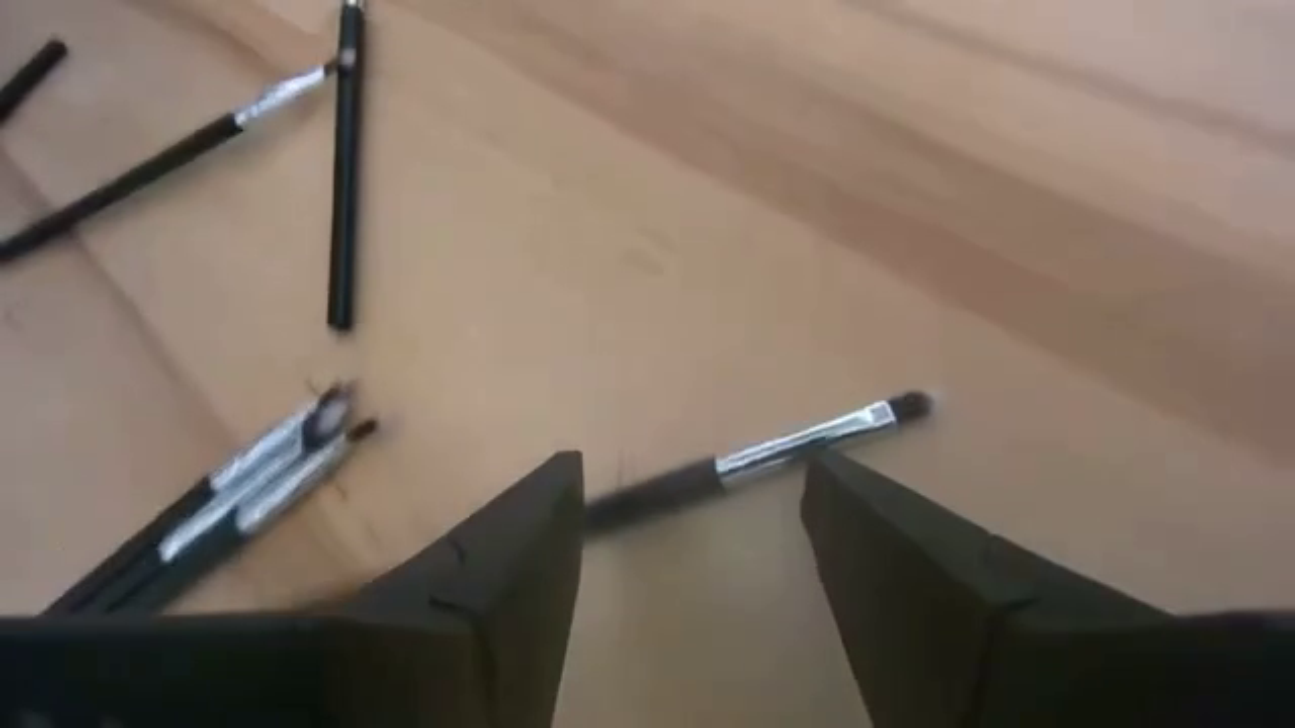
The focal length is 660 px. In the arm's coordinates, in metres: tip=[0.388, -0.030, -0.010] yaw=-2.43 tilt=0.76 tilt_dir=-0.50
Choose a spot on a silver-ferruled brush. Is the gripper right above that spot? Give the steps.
Silver-ferruled brush: pixel (798, 445)
Going straight down, the gripper lands at: (711, 483)
Offset right in the picture ≈ 0.015 m
Offset up in the picture ≈ 0.005 m
Picture right, in the arm's axes = (cos(yaw), sin(yaw)) = (cos(-2.43), sin(-2.43)) = (-0.757, -0.653)
Picture up, in the arm's axes = (-sin(yaw), cos(yaw)) = (0.653, -0.757)
Move = offset right * picture right + offset up * picture up = 0.015 * (-0.757, -0.653) + 0.005 * (0.653, -0.757) = (-0.008, -0.014) m
New position = tip + move = (0.388, -0.030) + (-0.008, -0.014) = (0.380, -0.044) m
Length of the move = sqrt((-0.008)^2 + (-0.014)^2) = 0.016 m
Lined up (within 0.02 m)? 0.016 < 0.02, so yes
